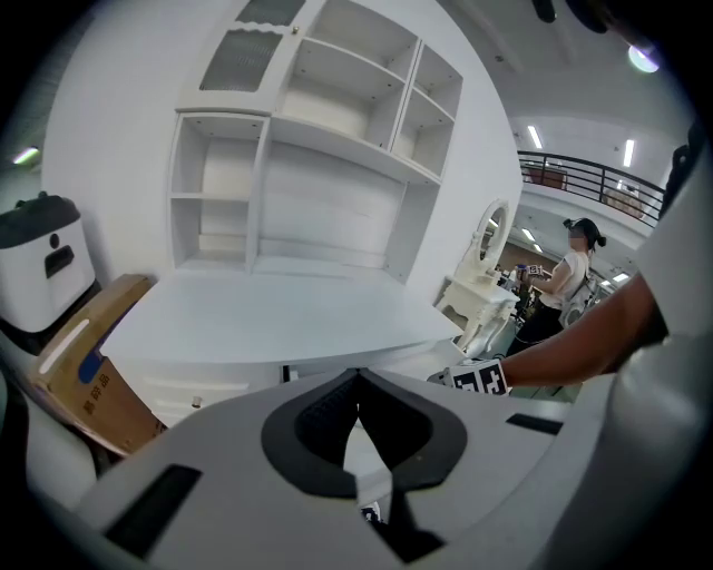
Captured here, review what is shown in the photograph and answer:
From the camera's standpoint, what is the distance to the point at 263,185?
0.593 m

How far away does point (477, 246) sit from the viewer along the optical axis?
1324 millimetres

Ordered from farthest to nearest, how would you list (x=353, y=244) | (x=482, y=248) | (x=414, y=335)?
(x=482, y=248) > (x=353, y=244) > (x=414, y=335)

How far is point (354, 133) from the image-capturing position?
2.005 feet

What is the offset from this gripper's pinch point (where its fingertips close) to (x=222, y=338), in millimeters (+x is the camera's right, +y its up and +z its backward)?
(-271, -50, -167)

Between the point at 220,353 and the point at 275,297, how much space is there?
0.229 metres

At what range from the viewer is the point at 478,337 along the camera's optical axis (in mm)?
1534

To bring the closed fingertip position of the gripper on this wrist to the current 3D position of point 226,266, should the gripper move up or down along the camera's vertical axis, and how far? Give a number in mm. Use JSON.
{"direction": "up", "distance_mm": 129}

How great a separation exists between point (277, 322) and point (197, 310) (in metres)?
0.205

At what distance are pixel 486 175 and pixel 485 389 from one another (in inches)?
63.53

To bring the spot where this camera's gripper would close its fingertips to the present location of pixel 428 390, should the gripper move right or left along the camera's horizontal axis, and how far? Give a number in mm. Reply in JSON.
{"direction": "right", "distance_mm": 30}

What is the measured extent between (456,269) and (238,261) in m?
1.612

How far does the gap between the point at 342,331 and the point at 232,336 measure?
247mm

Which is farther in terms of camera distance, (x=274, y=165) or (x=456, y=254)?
(x=456, y=254)

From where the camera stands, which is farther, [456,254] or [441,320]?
[456,254]

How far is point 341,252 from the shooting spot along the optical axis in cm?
85.9

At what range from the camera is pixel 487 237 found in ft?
4.906

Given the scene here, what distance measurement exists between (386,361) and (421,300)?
13.60 inches

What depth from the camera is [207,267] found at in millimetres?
484

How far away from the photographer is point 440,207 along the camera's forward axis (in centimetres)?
99.1

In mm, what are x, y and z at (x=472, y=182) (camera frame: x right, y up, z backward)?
(890, 796, -997)

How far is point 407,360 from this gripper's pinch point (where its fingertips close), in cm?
51.0

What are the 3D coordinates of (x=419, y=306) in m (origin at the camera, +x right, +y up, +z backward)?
(0.261, -0.079, -0.655)

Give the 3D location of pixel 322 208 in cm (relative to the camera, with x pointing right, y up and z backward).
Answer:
(-15.1, 36.7, -73.9)

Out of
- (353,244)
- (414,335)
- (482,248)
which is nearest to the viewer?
(414,335)

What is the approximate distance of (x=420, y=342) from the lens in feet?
1.478

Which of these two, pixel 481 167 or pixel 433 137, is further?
pixel 481 167
